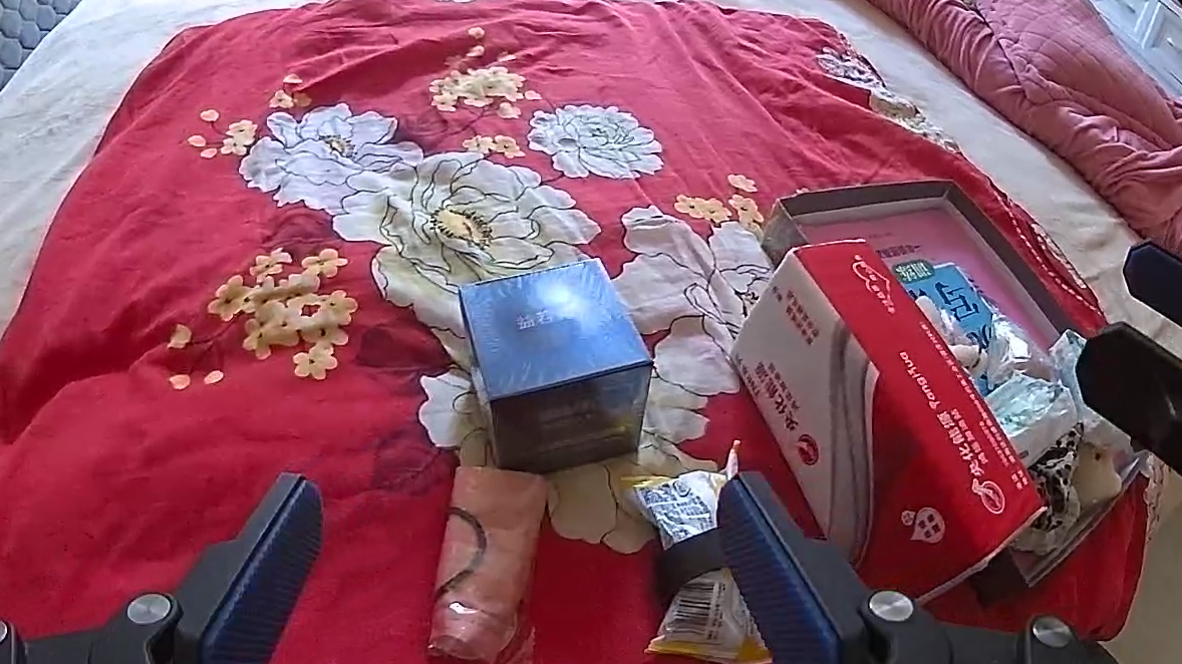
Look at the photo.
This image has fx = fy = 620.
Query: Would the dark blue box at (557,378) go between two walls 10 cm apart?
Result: Yes.
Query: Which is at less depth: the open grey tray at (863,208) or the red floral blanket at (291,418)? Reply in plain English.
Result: Between the open grey tray at (863,208) and the red floral blanket at (291,418), the one more in the foreground is the red floral blanket.
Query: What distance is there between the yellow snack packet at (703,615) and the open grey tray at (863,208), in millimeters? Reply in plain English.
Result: The distance of the yellow snack packet at (703,615) from the open grey tray at (863,208) is about 349 mm.
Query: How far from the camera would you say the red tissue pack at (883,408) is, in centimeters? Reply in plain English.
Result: The distance between the lens and the red tissue pack at (883,408) is 23.3 cm.
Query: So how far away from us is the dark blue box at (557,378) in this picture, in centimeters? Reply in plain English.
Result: The dark blue box at (557,378) appears at a camera distance of 25.8 cm.
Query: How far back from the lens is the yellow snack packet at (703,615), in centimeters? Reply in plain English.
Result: Seen from the camera, the yellow snack packet at (703,615) lies at a depth of 22.8 cm.
